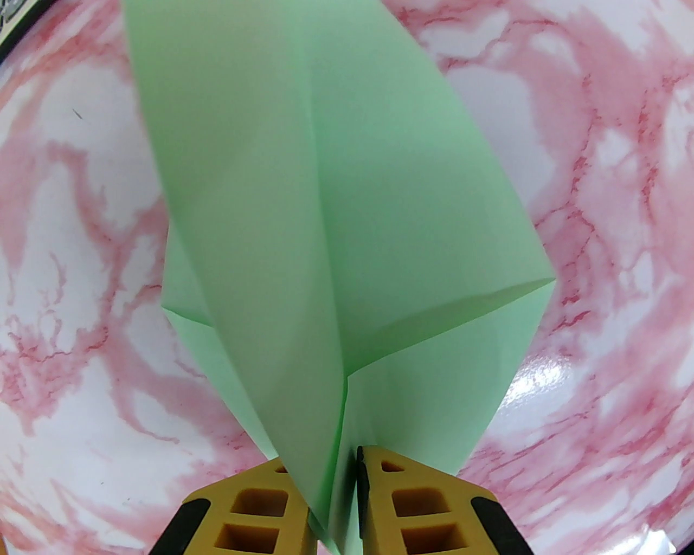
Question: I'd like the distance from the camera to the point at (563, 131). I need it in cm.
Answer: Roughly 8.1 centimetres.

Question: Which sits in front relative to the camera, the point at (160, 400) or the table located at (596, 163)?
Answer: The table located at (596, 163) is nearer the lens.

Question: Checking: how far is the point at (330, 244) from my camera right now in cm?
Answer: Depth: 8.8 centimetres.

